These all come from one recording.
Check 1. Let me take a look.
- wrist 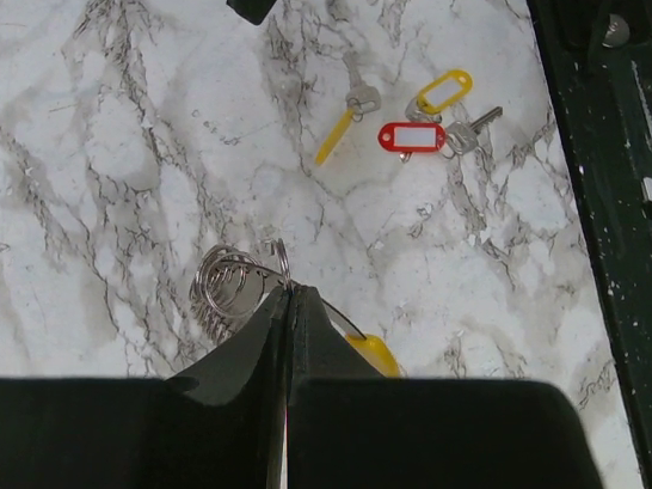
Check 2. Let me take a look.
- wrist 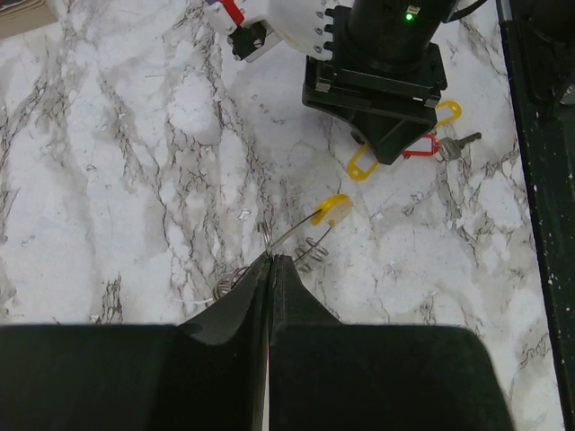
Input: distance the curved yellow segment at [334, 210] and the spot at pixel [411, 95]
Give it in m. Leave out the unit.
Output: 0.118
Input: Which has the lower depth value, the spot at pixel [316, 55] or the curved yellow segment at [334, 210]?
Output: spot at pixel [316, 55]
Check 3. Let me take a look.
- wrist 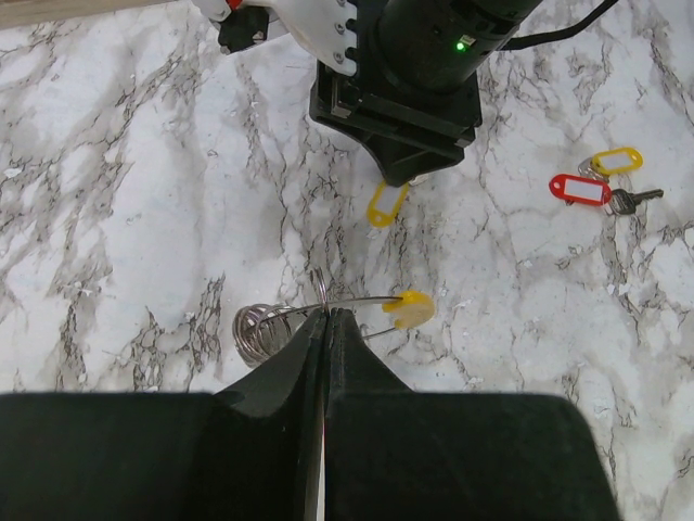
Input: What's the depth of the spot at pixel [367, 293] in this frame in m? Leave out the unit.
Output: 0.315
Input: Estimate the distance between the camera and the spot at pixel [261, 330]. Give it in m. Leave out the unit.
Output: 0.299
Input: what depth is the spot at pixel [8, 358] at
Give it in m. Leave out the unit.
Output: 0.284
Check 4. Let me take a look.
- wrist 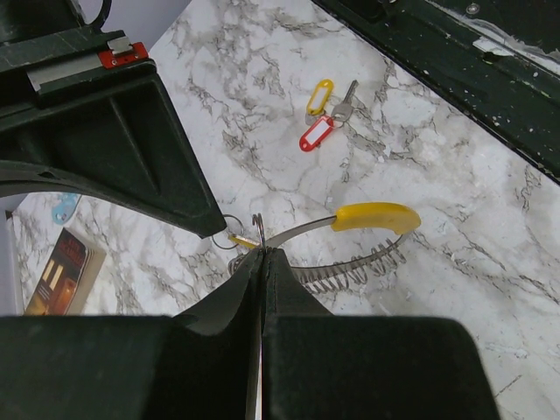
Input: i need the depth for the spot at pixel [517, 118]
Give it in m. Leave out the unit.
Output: 0.302
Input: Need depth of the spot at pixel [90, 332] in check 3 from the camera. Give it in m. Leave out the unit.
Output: 0.293
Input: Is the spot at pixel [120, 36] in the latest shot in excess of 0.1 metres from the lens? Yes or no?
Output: Yes
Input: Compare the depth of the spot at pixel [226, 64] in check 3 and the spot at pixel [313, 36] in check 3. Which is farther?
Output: spot at pixel [226, 64] in check 3
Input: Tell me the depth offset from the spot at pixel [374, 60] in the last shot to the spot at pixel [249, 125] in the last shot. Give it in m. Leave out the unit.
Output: 0.068
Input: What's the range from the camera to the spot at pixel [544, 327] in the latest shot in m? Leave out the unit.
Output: 0.255
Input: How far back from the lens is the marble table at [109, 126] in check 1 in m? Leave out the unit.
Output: 0.342
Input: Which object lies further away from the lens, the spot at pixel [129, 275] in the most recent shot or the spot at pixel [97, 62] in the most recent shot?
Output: spot at pixel [129, 275] in the most recent shot
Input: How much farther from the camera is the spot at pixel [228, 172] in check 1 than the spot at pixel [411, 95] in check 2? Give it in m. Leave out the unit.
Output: 0.098
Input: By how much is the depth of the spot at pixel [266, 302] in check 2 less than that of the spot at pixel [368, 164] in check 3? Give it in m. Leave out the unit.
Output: 0.252
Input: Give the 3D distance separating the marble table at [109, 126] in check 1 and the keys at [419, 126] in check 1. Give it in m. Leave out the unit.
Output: 0.230
